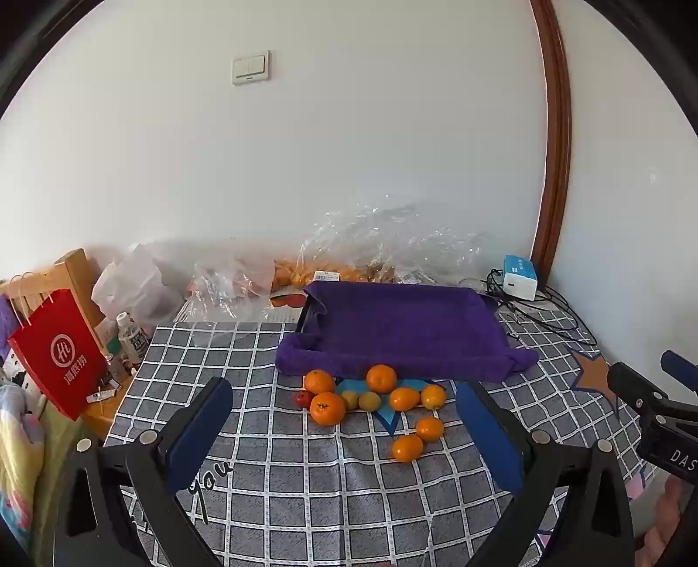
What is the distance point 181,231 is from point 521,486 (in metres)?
0.763

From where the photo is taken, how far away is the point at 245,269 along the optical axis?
20.54 inches

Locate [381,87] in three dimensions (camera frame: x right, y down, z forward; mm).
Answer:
(82, -481, 453)

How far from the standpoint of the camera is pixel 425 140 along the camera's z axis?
0.522 meters

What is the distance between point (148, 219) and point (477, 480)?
87.3cm

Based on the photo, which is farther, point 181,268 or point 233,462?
point 181,268

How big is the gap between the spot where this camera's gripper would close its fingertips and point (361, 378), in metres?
0.248

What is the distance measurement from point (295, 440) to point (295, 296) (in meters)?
0.333

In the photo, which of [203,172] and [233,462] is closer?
[233,462]

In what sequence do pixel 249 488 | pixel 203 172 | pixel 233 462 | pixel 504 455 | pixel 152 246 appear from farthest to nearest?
pixel 152 246
pixel 203 172
pixel 233 462
pixel 249 488
pixel 504 455

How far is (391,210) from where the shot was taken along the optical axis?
1.966 ft

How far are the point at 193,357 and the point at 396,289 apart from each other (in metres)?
0.397

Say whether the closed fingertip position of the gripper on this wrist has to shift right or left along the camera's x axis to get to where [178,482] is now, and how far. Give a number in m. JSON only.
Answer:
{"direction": "left", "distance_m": 0.049}

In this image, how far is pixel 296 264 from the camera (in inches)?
23.23

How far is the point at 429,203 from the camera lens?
60.2cm

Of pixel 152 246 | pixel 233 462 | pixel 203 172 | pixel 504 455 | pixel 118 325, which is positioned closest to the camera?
pixel 504 455

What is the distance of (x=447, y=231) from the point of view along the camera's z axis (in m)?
0.554

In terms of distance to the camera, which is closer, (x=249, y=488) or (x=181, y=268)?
(x=249, y=488)

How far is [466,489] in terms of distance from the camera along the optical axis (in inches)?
8.57

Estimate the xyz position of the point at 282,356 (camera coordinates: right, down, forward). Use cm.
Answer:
(-9.0, 7.6, 37.4)

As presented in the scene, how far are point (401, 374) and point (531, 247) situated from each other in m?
0.643

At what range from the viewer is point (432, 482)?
0.764 ft

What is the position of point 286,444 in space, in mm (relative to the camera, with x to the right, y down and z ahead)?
(-69, 166, 279)

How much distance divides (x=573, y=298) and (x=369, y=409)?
0.665 metres

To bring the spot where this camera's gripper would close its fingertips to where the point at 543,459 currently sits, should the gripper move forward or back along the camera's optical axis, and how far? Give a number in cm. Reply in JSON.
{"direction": "back", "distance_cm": 8.1}

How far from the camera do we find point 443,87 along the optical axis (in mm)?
448

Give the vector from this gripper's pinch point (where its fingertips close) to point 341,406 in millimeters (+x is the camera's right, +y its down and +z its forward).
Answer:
(-3, 87, 170)
